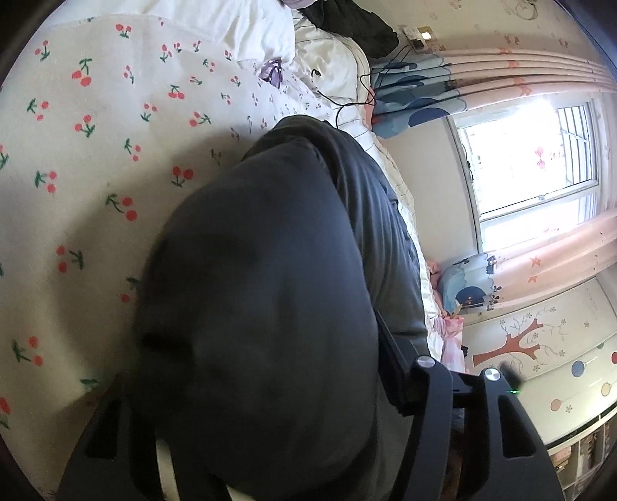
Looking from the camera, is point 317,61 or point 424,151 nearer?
point 317,61

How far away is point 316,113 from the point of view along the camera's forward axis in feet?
1.426

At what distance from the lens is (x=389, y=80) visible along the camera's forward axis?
0.708 metres

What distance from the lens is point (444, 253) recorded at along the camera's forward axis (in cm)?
123.9

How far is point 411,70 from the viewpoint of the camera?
0.637 m

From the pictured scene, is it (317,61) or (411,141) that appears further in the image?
(411,141)

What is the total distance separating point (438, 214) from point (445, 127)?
1.521 feet

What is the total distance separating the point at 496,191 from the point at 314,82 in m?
1.303

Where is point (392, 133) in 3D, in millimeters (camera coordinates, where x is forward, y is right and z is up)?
(852, 346, 520)

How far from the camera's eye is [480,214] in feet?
3.612

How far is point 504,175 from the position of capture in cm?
100.9

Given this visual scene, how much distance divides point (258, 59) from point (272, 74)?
5.5 cm

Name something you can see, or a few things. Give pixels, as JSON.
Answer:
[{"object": "large dark puffy jacket", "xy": [269, 289]}, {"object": "cherry-print blanket", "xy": [96, 153]}, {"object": "window", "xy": [531, 162]}]

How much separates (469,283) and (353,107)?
3.788ft

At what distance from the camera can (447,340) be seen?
3.292 ft

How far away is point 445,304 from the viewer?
1197 millimetres

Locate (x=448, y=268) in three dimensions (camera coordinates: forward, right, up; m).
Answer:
(1.251, 0.834, -0.070)

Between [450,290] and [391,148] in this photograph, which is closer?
[391,148]
